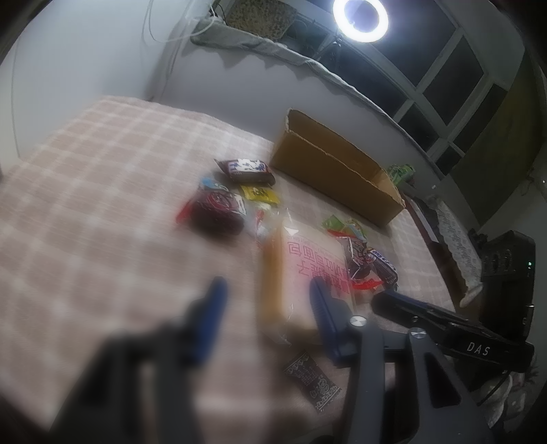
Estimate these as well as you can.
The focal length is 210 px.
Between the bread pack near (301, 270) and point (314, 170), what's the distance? 19.3 centimeters.
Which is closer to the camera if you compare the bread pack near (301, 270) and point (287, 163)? The bread pack near (301, 270).
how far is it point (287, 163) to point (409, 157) 94.8 centimeters.
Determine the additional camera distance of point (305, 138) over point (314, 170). 12.0 centimeters.
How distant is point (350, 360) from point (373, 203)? 31.1 centimeters.
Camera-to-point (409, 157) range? 87.5 centimeters.
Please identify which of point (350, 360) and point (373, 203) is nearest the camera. Point (350, 360).
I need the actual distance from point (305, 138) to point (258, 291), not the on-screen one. 36.1 centimeters.
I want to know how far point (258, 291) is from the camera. 17.0 centimeters.
